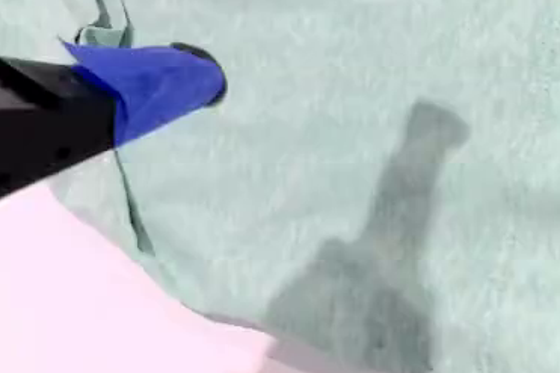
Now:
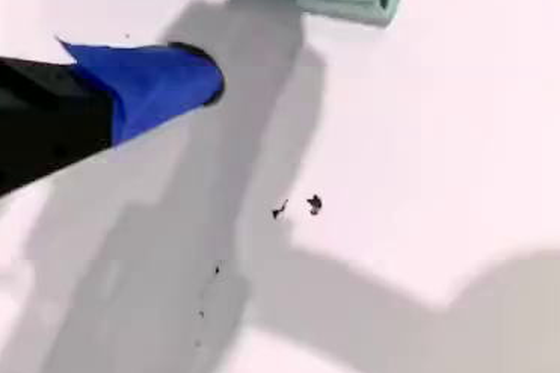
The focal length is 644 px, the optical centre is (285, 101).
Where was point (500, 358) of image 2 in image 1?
out of view
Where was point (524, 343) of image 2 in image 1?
out of view
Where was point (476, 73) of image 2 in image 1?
out of view
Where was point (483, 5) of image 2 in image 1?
out of view
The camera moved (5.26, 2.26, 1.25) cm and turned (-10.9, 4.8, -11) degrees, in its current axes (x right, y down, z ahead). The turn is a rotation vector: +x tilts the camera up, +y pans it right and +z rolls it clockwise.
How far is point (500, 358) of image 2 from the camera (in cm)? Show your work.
In image 1: out of view, so can't triangulate
Depth by eye ≈ 10.4 cm
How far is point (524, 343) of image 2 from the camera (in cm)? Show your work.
In image 1: out of view, so can't triangulate
Depth by eye ≈ 10.3 cm
